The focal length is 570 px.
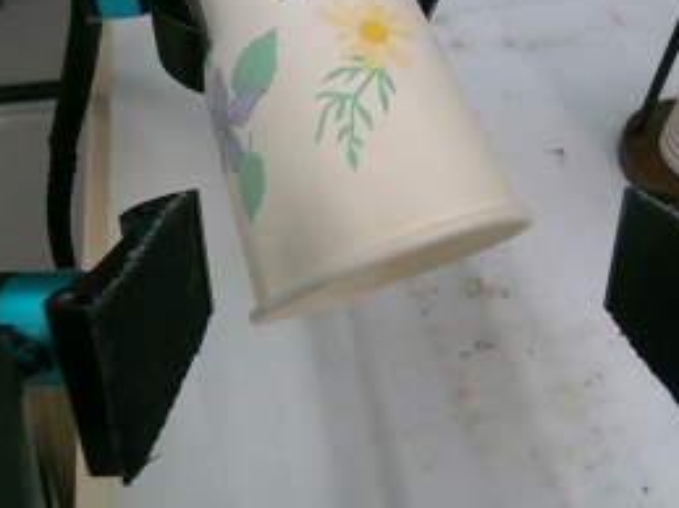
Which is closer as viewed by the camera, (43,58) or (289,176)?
(289,176)

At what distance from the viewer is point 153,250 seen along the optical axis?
9.0cm

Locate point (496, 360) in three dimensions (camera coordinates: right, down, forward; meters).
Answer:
(0.069, 0.047, 0.248)

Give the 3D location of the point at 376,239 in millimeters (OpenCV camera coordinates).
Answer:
(6, -2, 98)

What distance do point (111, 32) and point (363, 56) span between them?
380 mm

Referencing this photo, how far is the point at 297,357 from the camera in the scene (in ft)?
0.826

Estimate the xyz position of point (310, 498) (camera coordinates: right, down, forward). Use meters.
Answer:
(-0.011, 0.092, 0.214)

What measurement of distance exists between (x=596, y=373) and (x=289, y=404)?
133 millimetres

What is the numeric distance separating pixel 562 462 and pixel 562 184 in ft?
0.524

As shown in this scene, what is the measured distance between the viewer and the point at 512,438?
0.225 m

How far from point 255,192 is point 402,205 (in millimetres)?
31

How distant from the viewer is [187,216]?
105 millimetres

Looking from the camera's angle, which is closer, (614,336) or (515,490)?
(515,490)

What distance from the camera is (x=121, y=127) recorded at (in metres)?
0.355

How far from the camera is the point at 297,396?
24.0 centimetres

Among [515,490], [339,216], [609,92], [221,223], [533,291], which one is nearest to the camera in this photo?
[339,216]

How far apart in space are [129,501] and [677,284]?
0.669 ft

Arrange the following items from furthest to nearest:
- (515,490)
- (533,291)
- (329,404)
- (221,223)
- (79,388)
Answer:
(221,223) → (533,291) → (329,404) → (515,490) → (79,388)

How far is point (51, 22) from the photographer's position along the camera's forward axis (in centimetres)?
172.6

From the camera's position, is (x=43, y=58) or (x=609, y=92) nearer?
(x=609, y=92)

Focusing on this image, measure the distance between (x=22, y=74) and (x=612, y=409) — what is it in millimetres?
1721

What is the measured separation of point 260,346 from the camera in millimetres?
255

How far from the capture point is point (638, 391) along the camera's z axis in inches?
9.30
